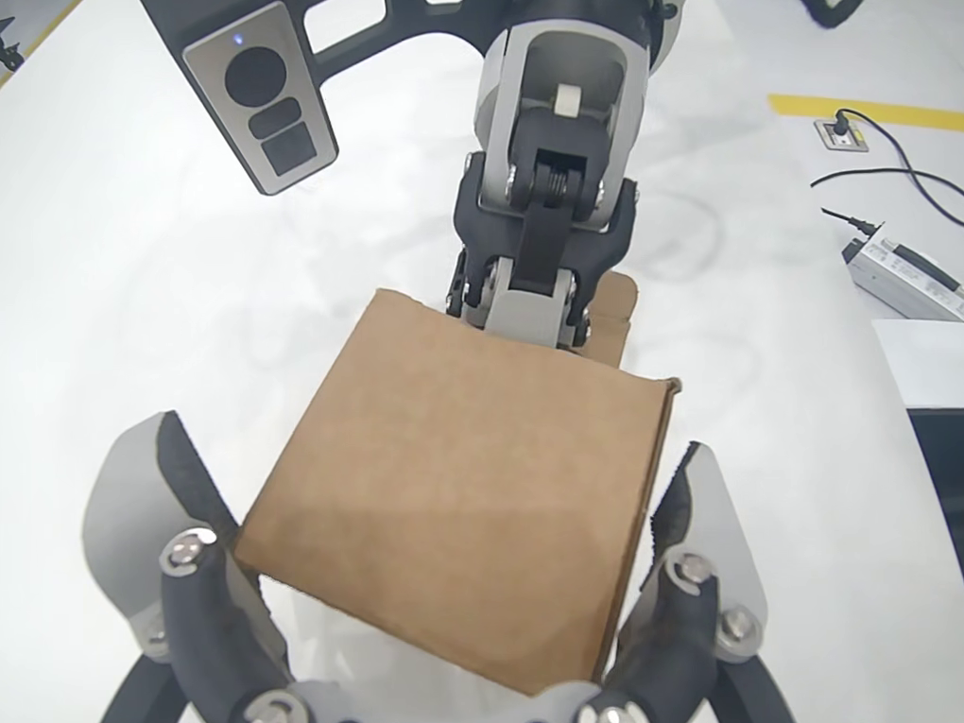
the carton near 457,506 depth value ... 4 in.
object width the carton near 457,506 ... 3 in.
